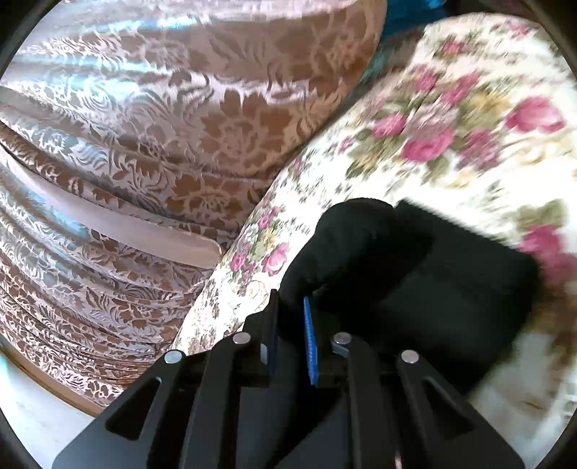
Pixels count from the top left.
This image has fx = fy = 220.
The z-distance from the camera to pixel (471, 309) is 9.0 centimeters.
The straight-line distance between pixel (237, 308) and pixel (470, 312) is 32.8 centimeters.
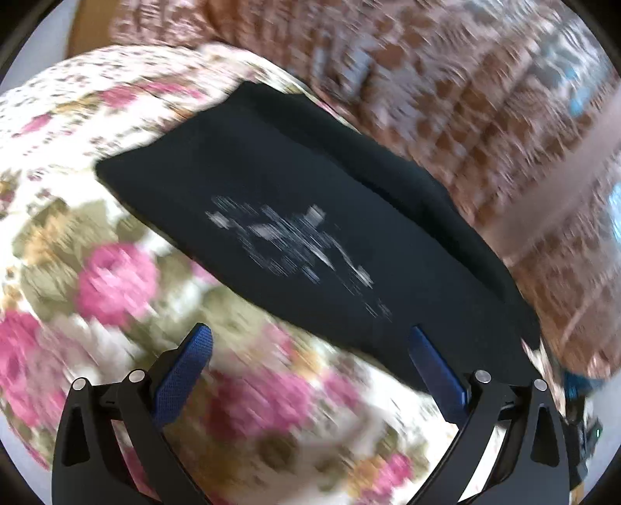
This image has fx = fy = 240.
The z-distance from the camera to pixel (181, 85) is 23.5 centimeters.
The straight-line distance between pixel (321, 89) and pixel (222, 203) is 38.5 centimeters.
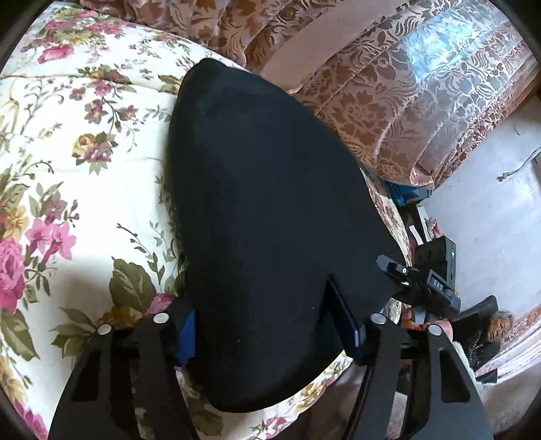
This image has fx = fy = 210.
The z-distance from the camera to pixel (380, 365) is 4.9 centimeters.
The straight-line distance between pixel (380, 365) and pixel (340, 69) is 63.0 centimeters.
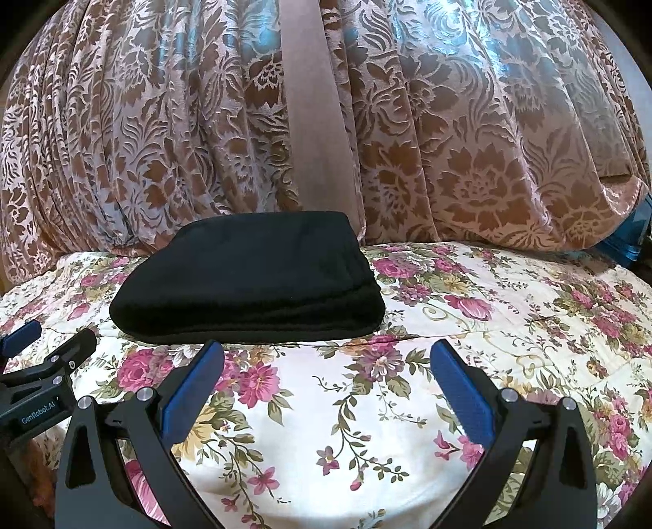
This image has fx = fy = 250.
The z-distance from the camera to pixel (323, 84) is 30.6 centimeters.
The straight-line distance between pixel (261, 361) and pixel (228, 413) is 5.9 centimeters.
